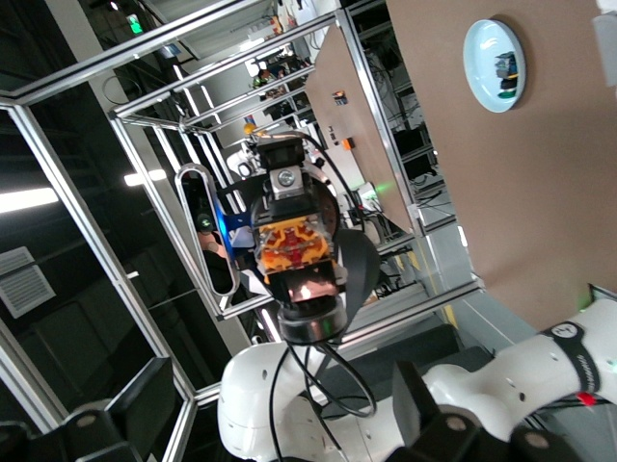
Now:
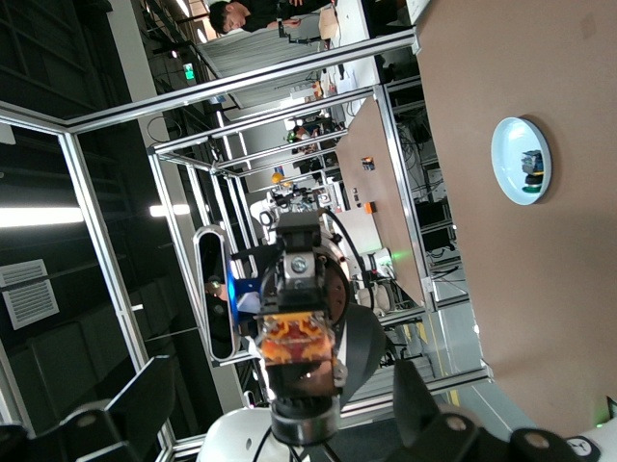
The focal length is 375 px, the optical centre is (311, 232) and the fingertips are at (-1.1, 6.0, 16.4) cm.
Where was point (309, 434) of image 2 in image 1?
[319, 332]
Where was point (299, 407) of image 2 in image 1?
[306, 309]
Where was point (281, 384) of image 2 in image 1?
[286, 290]
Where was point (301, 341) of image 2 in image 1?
[298, 247]
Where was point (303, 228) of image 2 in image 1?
[284, 143]
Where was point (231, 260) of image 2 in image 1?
[217, 197]
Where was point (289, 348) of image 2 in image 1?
[288, 255]
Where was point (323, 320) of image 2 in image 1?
[317, 224]
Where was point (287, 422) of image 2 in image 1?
[296, 324]
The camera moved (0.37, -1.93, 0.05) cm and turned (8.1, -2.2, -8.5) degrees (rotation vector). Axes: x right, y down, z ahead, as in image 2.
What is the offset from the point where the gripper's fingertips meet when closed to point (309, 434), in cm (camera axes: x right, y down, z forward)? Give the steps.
In image 1: (319, 332)
Lens distortion: small
With the camera's turn undone = (319, 332) rotated by (-8.1, 2.2, 8.5) degrees = (314, 393)
Shift in y = 393 - 434 = -41 px
Pixels from centre = 393 - 232 = 161 px
Depth = (focal length * move down - pixels from centre * move ahead) / shift = (375 * (-1.93) - 161 * 0.05) / (-41) = (-723.75 - 8.05) / (-41) = -731.8 / (-41) = 17.8 cm
Right of the camera ≈ -0.1 cm
Down from the camera ≈ 9.7 cm
Offset = (right, down, depth) - fingertips = (-0.1, 9.7, 17.8) - (-1.1, 6.0, 16.4) = (1.0, 3.7, 1.4) cm
Between the fingers? no
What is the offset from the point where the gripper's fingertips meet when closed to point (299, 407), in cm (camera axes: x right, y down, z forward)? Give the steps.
In image 1: (306, 309)
Lens distortion: small
With the camera's turn undone = (306, 309) rotated by (-8.1, 2.2, 8.5) degrees = (305, 365)
Shift in y = 365 - 407 = -42 px
Pixels from centre = 365 - 232 = 133 px
Depth = (focal length * move down - pixels from centre * move ahead) / shift = (375 * (-1.93) - 133 * 0.05) / (-42) = (-723.75 - 6.65) / (-42) = -730.4 / (-42) = 17.4 cm
Right of the camera = (x - centre x) * depth / focal length = (299 - 311) * 17.4 / 375 = -0.6 cm
Down from the camera = (y - centre y) * depth / focal length = (407 - 232) * 17.4 / 375 = 8.1 cm
Offset = (right, down, depth) - fingertips = (-0.6, 8.1, 17.4) - (-1.1, 6.0, 16.4) = (0.5, 2.1, 1.0) cm
Between the fingers? no
